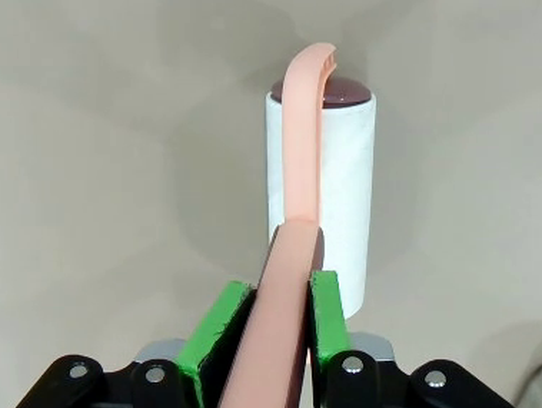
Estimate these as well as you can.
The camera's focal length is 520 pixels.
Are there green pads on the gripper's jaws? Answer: Yes, there are.
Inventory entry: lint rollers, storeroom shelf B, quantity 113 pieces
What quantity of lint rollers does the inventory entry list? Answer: The entry lists 113 pieces.
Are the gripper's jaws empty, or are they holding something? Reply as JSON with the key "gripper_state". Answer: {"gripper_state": "holding something"}
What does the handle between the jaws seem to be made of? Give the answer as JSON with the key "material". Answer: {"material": "plastic"}
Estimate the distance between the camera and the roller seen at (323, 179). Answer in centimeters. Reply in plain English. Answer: Maybe 19.3 cm.
